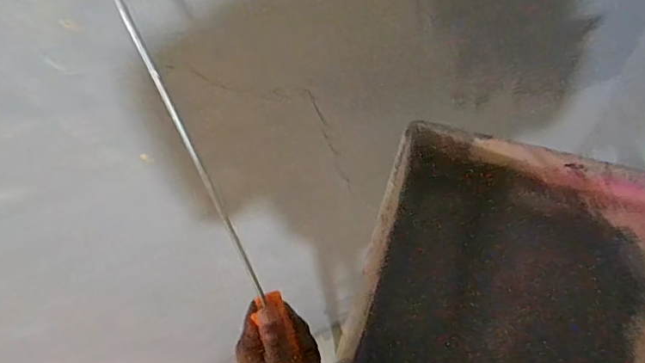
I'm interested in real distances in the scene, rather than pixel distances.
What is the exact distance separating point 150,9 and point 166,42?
0.152 feet

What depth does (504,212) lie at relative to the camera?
0.519 metres

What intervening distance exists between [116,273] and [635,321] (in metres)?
2.181

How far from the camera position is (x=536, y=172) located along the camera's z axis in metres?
0.510

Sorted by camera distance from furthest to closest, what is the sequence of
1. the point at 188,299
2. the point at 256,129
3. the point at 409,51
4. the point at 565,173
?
the point at 188,299, the point at 256,129, the point at 409,51, the point at 565,173

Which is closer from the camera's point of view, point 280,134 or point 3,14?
point 3,14

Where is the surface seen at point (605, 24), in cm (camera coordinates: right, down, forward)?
(56.4, -31.3, 94.4)

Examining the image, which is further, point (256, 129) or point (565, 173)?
point (256, 129)

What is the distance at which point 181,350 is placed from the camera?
2.397 meters

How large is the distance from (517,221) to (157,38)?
42.1 cm

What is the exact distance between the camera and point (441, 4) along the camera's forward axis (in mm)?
647

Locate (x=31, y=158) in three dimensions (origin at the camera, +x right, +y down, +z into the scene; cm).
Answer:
(-103.6, -7.2, 204.5)

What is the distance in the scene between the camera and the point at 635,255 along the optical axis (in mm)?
466

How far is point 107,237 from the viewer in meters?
2.255

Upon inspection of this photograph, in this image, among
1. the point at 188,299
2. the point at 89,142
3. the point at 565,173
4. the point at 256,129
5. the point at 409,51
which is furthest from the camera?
the point at 188,299

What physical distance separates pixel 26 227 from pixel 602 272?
2125 millimetres

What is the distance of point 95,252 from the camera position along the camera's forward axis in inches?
88.34

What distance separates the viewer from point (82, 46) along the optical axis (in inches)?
22.01

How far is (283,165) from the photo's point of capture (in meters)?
0.925

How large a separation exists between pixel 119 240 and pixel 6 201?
0.412m

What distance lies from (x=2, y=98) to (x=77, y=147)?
28.7 centimetres

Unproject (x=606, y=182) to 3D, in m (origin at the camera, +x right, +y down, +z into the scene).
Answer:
(0.302, 0.001, 0.491)

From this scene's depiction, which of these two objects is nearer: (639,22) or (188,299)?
(639,22)
